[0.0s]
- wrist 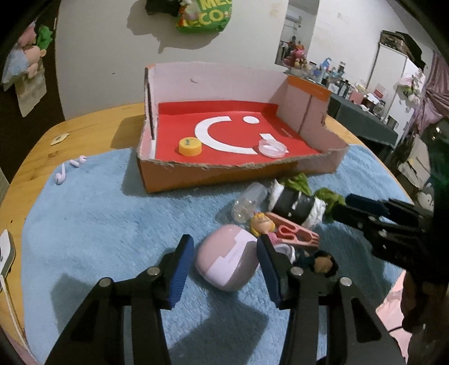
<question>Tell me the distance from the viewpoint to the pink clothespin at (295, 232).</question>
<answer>14.9 cm</answer>
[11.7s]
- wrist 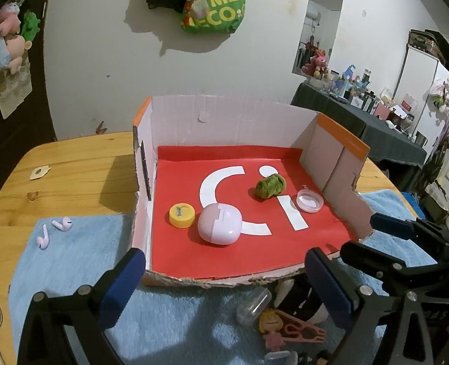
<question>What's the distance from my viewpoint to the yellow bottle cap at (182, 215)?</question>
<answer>20.9 cm</answer>
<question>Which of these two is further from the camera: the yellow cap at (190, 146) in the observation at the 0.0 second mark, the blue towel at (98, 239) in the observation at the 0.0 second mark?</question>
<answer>the yellow cap</answer>
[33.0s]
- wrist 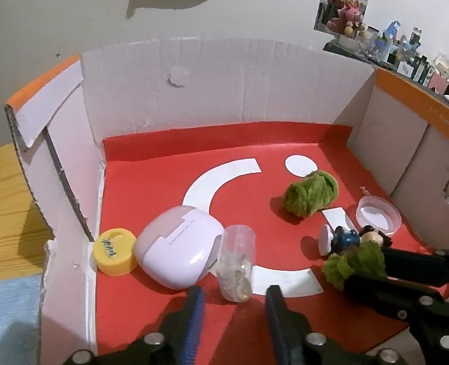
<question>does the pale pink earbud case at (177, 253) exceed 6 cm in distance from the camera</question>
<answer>yep</answer>
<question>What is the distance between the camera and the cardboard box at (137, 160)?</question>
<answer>21.7 cm</answer>
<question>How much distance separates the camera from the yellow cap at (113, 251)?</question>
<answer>13.2 cm</answer>
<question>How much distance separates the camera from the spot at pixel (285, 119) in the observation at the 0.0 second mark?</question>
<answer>33.8 cm</answer>
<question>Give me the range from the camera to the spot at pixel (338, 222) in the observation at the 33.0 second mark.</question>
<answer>17.9 cm</answer>
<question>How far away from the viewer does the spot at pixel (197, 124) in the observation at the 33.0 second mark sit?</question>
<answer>21.7 cm</answer>
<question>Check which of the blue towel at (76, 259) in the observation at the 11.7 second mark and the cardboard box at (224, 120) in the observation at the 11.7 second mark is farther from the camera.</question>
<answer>the cardboard box</answer>
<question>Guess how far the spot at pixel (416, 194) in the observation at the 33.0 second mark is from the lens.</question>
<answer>17.9 cm</answer>
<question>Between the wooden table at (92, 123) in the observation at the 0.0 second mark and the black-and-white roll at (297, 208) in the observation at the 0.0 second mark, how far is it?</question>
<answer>43.3 cm</answer>
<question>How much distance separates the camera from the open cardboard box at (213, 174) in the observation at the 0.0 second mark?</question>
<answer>16.1 cm</answer>
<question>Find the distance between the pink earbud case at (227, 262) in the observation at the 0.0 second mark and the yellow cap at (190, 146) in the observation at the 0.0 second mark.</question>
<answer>15.7 cm</answer>
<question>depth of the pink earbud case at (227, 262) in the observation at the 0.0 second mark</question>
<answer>9.7 cm</answer>
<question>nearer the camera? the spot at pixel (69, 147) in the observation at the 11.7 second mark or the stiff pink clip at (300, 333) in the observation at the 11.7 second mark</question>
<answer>the stiff pink clip at (300, 333) in the observation at the 11.7 second mark</answer>
